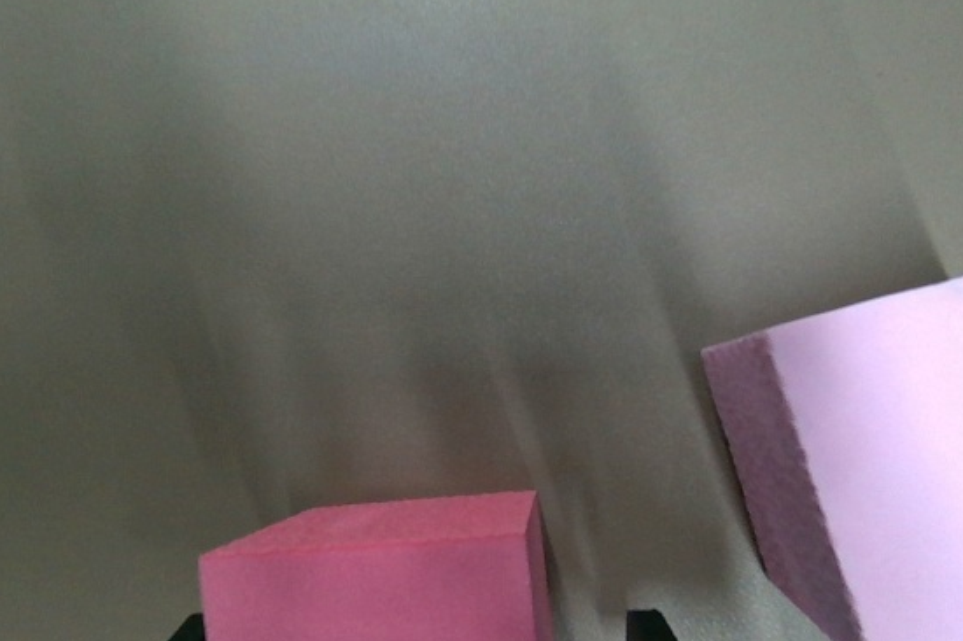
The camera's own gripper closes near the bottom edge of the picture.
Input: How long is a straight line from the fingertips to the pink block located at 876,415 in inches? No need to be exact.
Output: I'd put it at 4 in.
